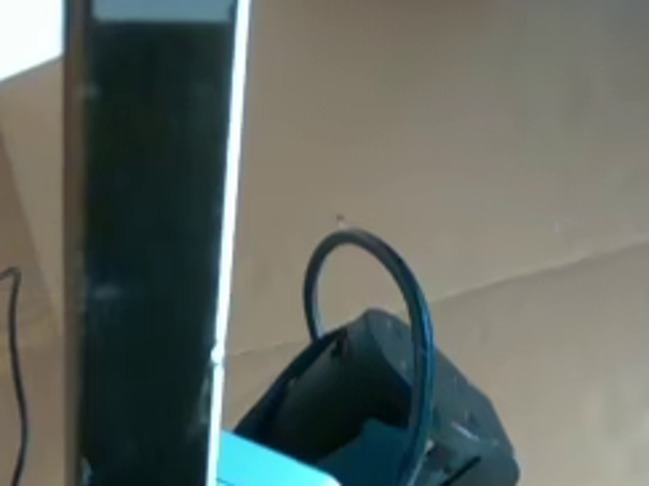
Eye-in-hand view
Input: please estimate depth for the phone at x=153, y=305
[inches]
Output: 2.2in
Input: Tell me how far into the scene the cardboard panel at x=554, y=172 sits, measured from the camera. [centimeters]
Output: 98.4cm
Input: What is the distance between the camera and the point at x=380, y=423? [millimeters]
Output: 269mm
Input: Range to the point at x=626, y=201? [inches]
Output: 38.6in
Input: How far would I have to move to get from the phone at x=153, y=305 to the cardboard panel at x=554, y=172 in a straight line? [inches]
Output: 37.8in
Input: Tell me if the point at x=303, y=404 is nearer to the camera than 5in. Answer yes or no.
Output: no
